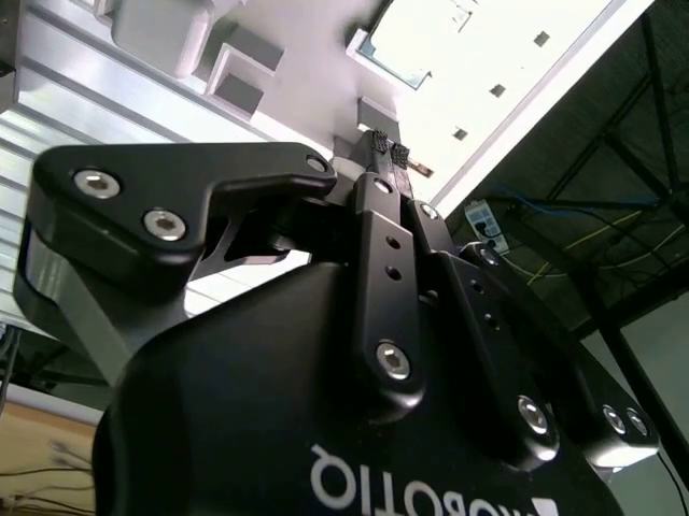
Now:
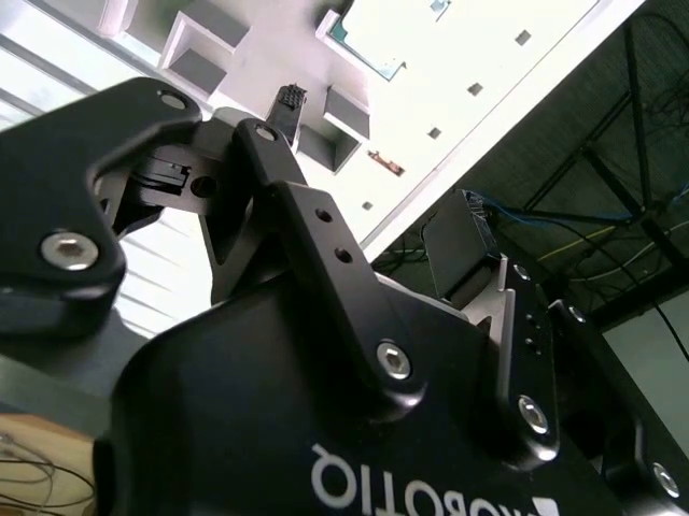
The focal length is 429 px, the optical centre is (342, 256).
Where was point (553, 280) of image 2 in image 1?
[582, 269]
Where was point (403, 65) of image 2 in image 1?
[428, 74]
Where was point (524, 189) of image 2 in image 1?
[546, 179]
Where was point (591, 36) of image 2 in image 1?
[608, 32]
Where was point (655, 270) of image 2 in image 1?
[687, 253]
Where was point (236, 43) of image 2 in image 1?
[274, 66]
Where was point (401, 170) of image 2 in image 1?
[429, 171]
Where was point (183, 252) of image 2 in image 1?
hidden
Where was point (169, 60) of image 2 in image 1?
[214, 87]
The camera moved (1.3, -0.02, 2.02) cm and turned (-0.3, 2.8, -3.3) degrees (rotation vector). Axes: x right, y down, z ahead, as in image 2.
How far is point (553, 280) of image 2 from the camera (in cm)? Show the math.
Match in image 1: (582, 269)
Lens distortion: small
Without the rotation = (582, 269) rotated by (0.3, -2.8, 3.3) degrees = (554, 279)
Disparity in x = 554 - 553 = 1 px, too small to triangulate
Estimated depth ≈ 152.2 cm
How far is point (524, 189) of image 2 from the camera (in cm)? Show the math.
Match in image 1: (546, 179)
Lens distortion: small
Without the rotation = (546, 179) rotated by (0.3, -2.8, 3.3) degrees = (525, 189)
Disparity in x = 525 - 524 = 1 px, too small to triangulate
Estimated depth ≈ 127.8 cm
